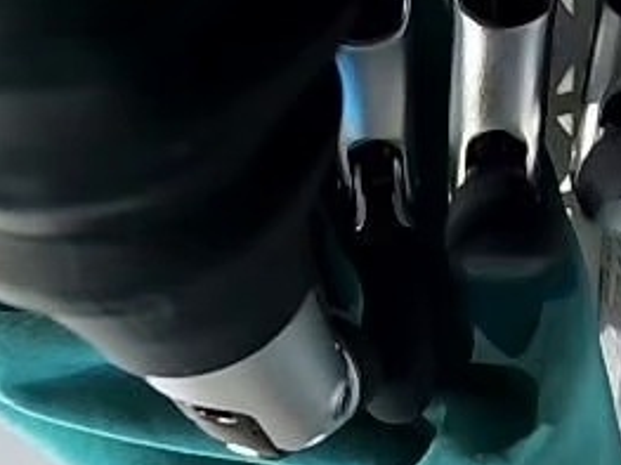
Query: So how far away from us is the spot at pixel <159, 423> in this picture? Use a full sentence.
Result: Measured from the camera, the spot at pixel <159, 423> is 122 mm away.
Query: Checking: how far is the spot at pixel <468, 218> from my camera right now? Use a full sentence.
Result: The spot at pixel <468, 218> is at a depth of 114 mm.
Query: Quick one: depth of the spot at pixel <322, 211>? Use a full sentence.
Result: The spot at pixel <322, 211> lies at roughly 112 mm from the camera.
